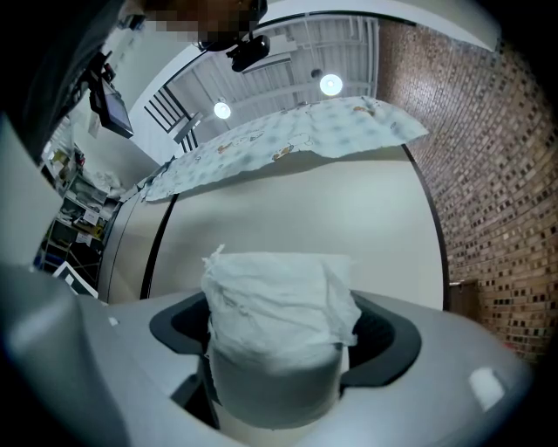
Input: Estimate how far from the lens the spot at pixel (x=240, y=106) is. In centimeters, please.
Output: 295.6 cm
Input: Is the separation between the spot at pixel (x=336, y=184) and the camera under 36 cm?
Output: Yes
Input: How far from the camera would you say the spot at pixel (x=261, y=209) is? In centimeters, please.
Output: 30.3 cm
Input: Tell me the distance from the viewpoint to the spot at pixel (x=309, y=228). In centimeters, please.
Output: 24.3 cm
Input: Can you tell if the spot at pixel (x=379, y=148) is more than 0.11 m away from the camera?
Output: Yes
